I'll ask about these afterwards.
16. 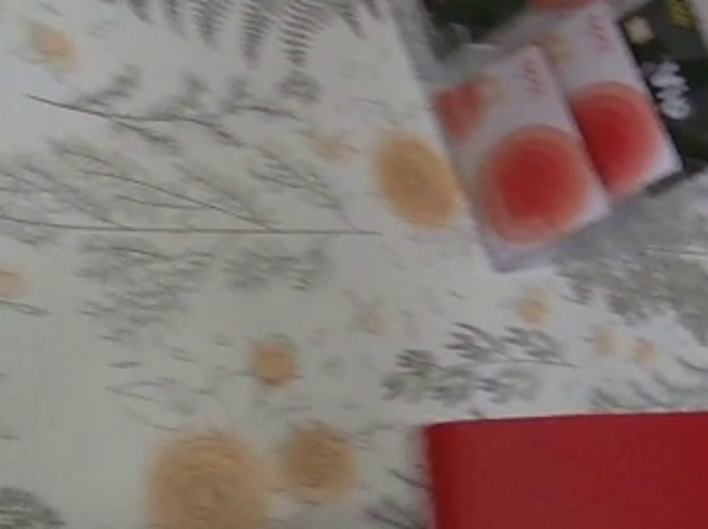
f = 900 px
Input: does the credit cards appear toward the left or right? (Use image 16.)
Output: right
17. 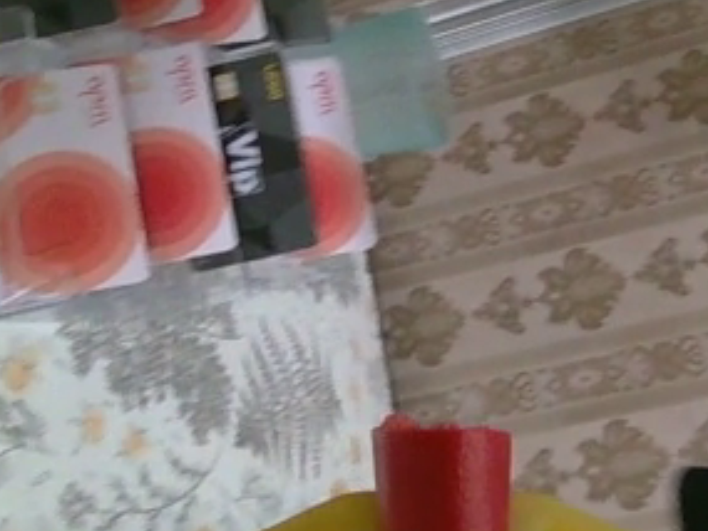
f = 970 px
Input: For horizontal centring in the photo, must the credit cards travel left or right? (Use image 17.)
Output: right
